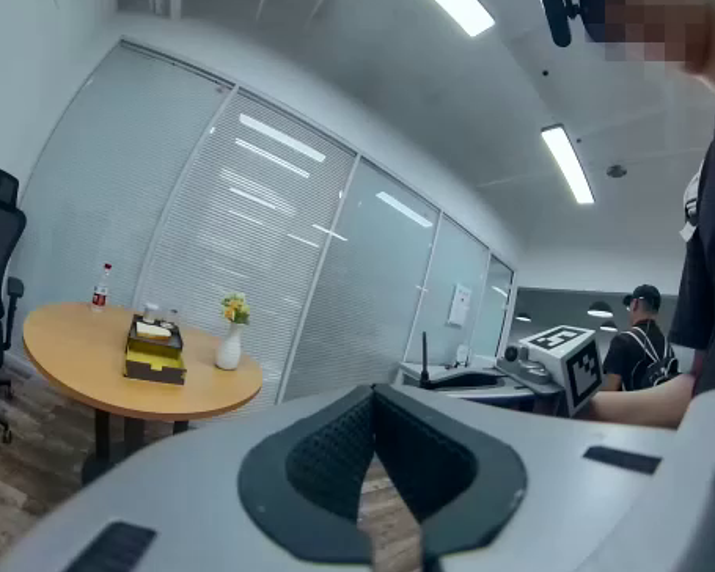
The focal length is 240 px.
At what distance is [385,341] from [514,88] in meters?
2.745

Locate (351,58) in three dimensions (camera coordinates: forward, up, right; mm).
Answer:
(1600, 2054, -73)

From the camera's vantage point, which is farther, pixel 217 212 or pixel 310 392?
pixel 310 392

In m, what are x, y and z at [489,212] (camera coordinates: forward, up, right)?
(2.831, 0.961, 1.779)

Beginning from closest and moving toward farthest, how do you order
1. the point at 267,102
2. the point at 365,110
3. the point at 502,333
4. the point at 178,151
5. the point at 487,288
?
1. the point at 178,151
2. the point at 267,102
3. the point at 365,110
4. the point at 487,288
5. the point at 502,333

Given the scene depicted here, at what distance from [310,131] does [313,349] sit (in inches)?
67.19

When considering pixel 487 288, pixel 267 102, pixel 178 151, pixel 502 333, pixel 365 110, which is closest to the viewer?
pixel 178 151

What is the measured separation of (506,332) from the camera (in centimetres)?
326.2

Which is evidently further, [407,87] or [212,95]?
[407,87]

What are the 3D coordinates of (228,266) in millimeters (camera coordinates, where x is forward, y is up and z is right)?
(1451, 117, -847)

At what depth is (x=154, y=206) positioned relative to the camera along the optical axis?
1.177 metres

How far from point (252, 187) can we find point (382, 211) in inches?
42.69

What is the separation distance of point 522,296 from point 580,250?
45.05 inches

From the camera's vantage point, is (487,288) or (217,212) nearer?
(217,212)

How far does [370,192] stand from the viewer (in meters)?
1.919

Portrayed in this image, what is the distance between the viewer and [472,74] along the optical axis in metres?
1.591

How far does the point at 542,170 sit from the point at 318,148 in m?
2.720

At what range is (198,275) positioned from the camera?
1365mm

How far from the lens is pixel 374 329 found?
2.062m

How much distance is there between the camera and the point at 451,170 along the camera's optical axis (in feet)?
7.905

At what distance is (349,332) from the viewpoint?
194.1cm

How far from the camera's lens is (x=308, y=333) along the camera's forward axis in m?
1.770

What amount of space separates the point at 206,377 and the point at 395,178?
2025mm
